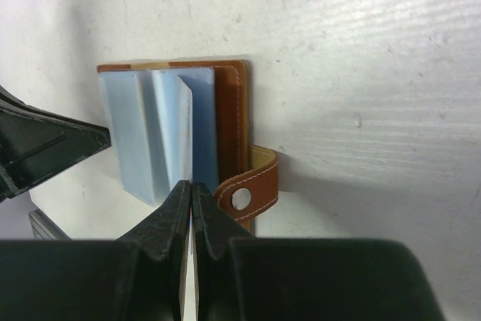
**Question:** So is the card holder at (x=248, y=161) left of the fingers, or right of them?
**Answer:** Right

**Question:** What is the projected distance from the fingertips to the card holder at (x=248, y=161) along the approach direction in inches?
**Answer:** About 0.6 in

